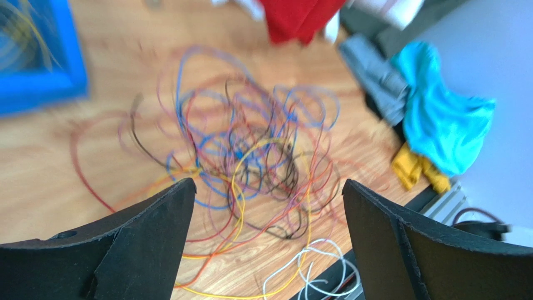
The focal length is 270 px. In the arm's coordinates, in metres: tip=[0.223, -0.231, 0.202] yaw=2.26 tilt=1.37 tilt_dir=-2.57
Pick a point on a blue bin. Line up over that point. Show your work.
Blue bin: at (38, 86)
Where the gripper would land: (179, 234)
Gap right in the picture ≈ -0.148 m
Gap up in the picture ≈ 0.094 m
Picture right, in the arm's axes = (cos(yaw), sin(yaw)) = (cos(2.26), sin(2.26)) = (-0.636, 0.772)
Picture up, in the arm's axes = (-sin(yaw), cos(yaw)) = (-0.772, -0.636)
Move = gap right × picture right + gap up × picture up = -0.148 × (-0.636, 0.772) + 0.094 × (-0.772, -0.636) = (0.022, -0.174) m
Goal = tip + move = (0.223, -0.231) + (0.022, -0.174) = (0.245, -0.405) m
Distance to move = √(0.022² + (-0.174)²) = 0.175 m
Lined up before the move (within 0.02 m)? 0.175 ≥ 0.02, so no
